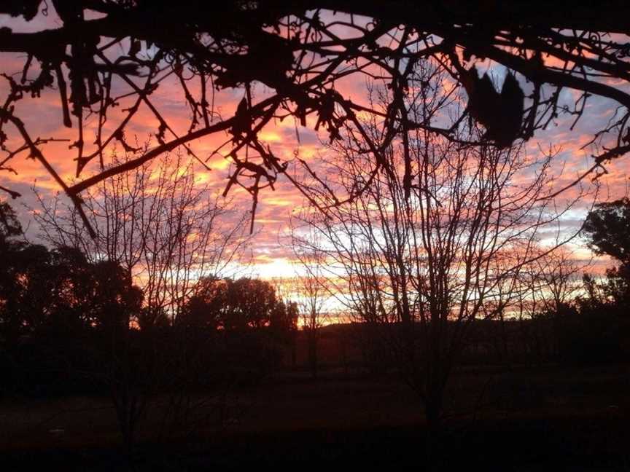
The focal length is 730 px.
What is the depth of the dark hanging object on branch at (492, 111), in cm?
172.9
